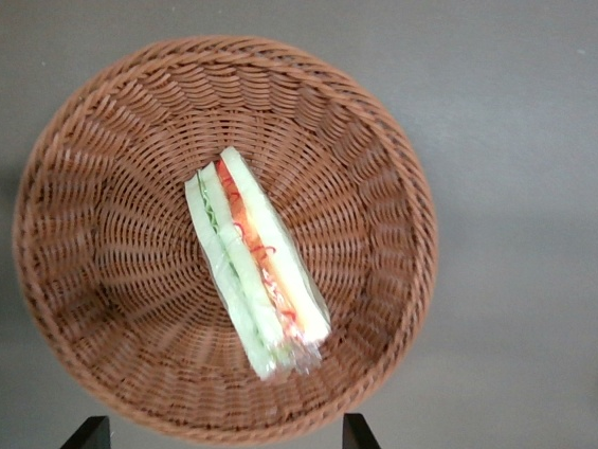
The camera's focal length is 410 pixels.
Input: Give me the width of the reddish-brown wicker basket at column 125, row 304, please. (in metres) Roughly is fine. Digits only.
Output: 0.29
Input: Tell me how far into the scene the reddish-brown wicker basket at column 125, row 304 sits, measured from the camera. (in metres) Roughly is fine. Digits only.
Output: 0.33
